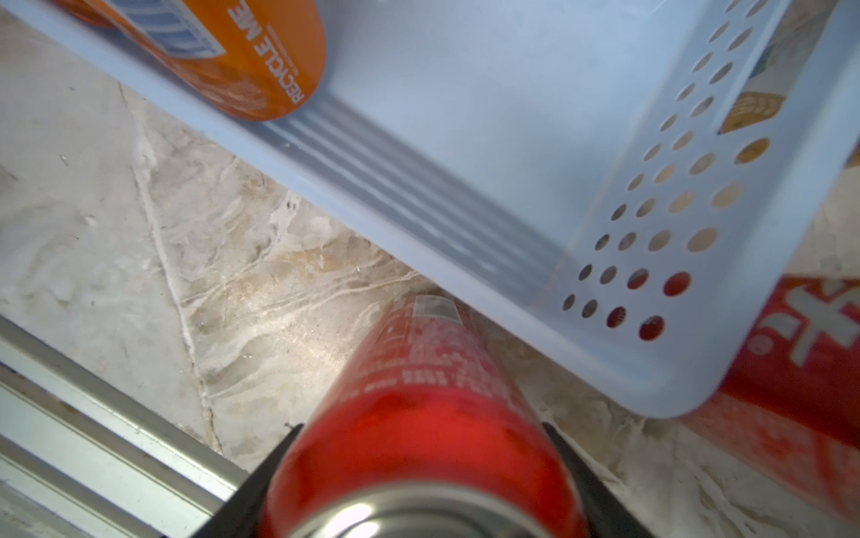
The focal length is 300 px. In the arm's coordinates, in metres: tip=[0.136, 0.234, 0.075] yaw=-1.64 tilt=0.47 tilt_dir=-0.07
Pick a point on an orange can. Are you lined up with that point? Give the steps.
Orange can: pixel (246, 49)
Spot straight below the gripper: (425, 372)
Gap right in the picture ≈ -0.062 m
Gap up in the picture ≈ 0.120 m
Picture right, in the arm's axes = (cos(yaw), sin(yaw)) = (cos(-1.64), sin(-1.64)) = (-0.069, -0.998)
Picture up, in the arm's axes = (-sin(yaw), cos(yaw)) = (0.998, -0.069)
Move = gap right × picture right + gap up × picture up = -0.062 × (-0.069, -0.998) + 0.120 × (0.998, -0.069) = (0.124, 0.054) m
Goal = tip + move = (0.136, 0.234) + (0.124, 0.054) = (0.260, 0.288) m
Length of the move = √(0.124² + 0.054²) = 0.135 m
Lined up (within 0.02 m)? 0.135 ≥ 0.02, so no
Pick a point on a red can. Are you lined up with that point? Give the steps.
Red can: pixel (780, 417)
Spot straight below the gripper: (425, 372)
Gap right in the picture ≈ 0.097 m
Gap up in the picture ≈ 0.013 m (measured parallel to the ground, though from here the point appears below the landing spot)
Picture right, in the arm's axes = (cos(yaw), sin(yaw)) = (cos(-1.64), sin(-1.64)) = (-0.069, -0.998)
Picture up, in the arm's axes = (-sin(yaw), cos(yaw)) = (0.998, -0.069)
Move = gap right × picture right + gap up × picture up = 0.097 × (-0.069, -0.998) + 0.013 × (0.998, -0.069) = (0.006, -0.098) m
Goal = tip + move = (0.136, 0.234) + (0.006, -0.098) = (0.142, 0.136) m
Length of the move = √(0.006² + (-0.098)²) = 0.098 m
Lined up (within 0.02 m)? 0.098 ≥ 0.02, so no
